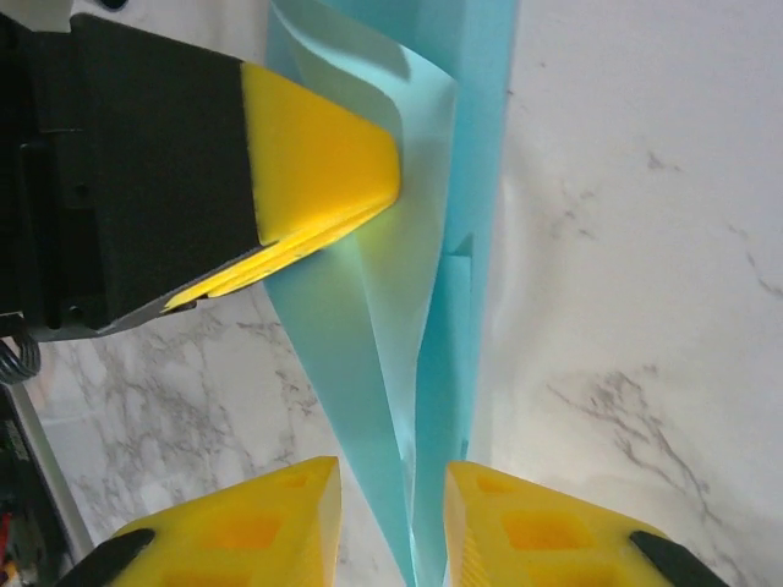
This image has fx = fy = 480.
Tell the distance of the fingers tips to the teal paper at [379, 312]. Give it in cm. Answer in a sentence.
Measured at the fingertips, my distance to the teal paper at [379, 312] is 5.4 centimetres.
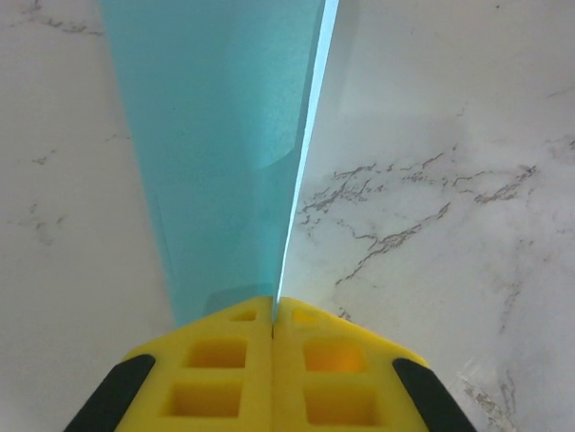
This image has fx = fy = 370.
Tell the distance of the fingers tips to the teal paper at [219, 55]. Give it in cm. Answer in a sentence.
Measured at the fingertips, my distance to the teal paper at [219, 55] is 8.5 centimetres.
